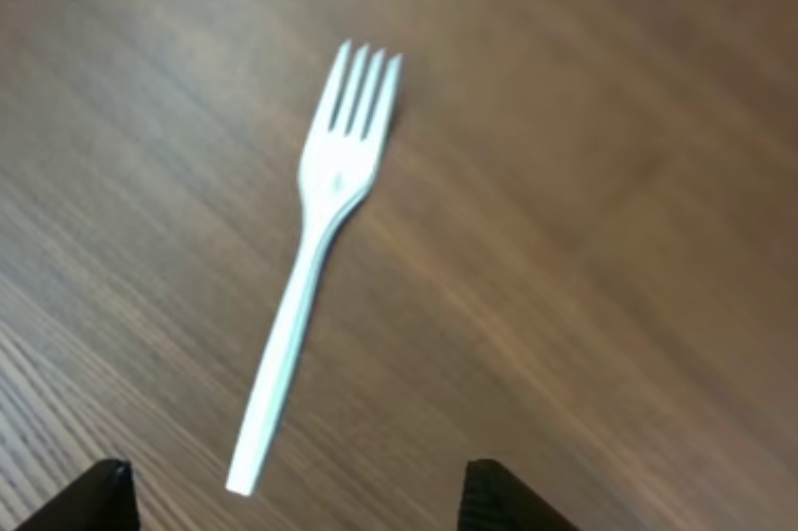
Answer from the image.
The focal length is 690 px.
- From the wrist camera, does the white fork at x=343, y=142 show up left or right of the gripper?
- Right.
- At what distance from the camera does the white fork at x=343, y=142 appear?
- ~25.6 centimetres.
